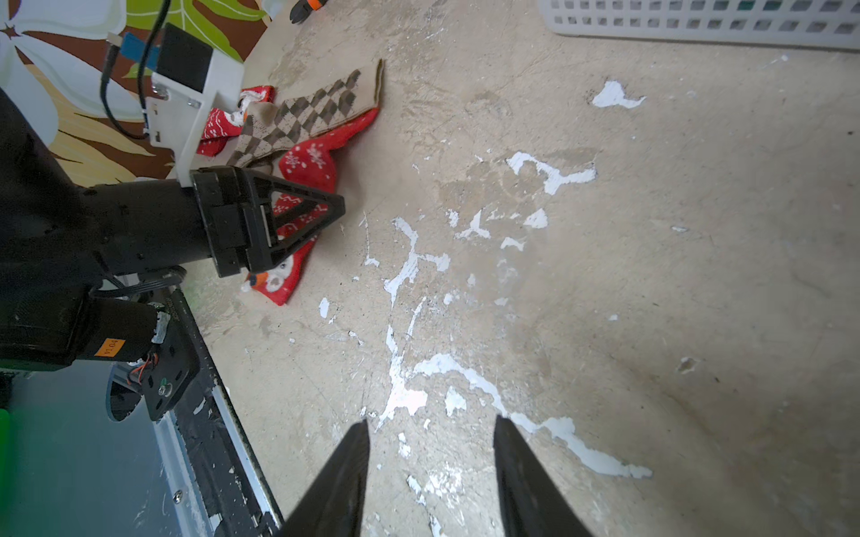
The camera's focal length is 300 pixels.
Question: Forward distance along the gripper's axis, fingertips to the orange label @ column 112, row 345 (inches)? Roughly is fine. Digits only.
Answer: 7

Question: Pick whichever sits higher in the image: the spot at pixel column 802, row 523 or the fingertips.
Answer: The fingertips

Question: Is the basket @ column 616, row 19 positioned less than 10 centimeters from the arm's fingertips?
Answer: Nope

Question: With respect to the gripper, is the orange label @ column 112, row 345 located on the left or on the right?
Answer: left

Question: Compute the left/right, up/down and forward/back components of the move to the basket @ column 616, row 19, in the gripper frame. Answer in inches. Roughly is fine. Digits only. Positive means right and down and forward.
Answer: 5, -5, 7

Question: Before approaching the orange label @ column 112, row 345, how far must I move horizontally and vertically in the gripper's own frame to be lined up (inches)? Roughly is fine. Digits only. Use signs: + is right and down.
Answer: -13, 5

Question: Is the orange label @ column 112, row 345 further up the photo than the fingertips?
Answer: Yep

